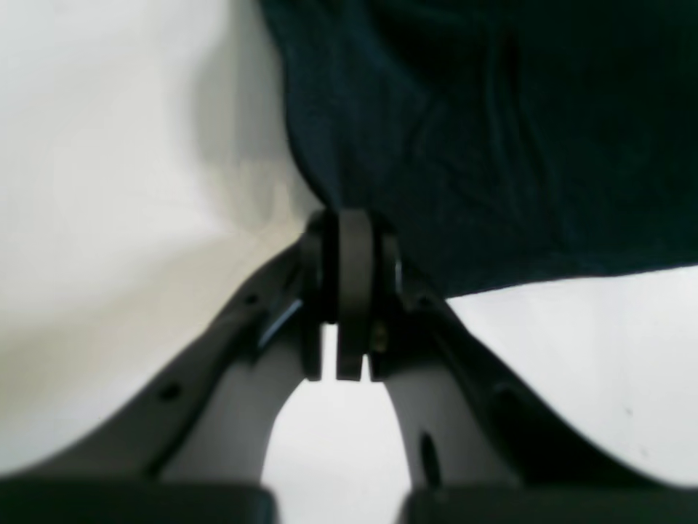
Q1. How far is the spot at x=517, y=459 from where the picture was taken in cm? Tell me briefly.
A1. Approximately 5.2 cm.

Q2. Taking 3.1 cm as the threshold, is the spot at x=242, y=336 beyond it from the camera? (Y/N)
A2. Y

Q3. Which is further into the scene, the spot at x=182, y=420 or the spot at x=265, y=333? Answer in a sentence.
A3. That would be the spot at x=265, y=333.

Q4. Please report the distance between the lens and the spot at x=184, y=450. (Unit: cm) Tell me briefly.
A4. Around 5.3 cm.

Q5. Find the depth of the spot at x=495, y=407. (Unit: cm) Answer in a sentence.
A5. I'd say 6.1 cm.

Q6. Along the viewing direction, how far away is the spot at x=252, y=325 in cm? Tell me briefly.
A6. Roughly 7.7 cm from the viewpoint.

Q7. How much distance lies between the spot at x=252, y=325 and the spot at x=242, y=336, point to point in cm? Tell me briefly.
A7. Best guess: 0.4 cm.

